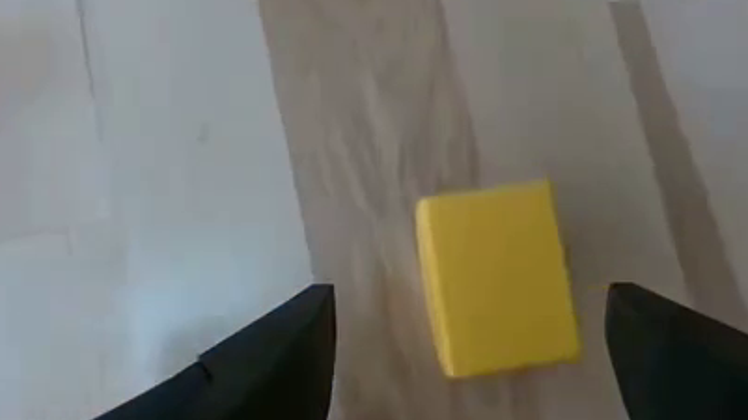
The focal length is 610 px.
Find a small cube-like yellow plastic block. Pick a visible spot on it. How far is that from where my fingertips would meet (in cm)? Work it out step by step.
Where the fingertips would meet: at (470, 315), depth ≈ 11.0 cm
Small cube-like yellow plastic block: at (497, 277), depth ≈ 12.9 cm
Ahead = object depth - fingertip depth = 12.9 - 11.0 = 1.9 cm
Right of the fingertips ≈ 0.8 cm
Down from the fingertips ≈ -0.5 cm
Total distance = sqrt(ahead^2 + right^2 + down^2) = sqrt(1.9^2 + 0.8^2 + (-0.5)^2) = 2.1 cm
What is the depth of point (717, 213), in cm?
15.8
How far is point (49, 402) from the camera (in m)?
0.14
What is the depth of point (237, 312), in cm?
14.4
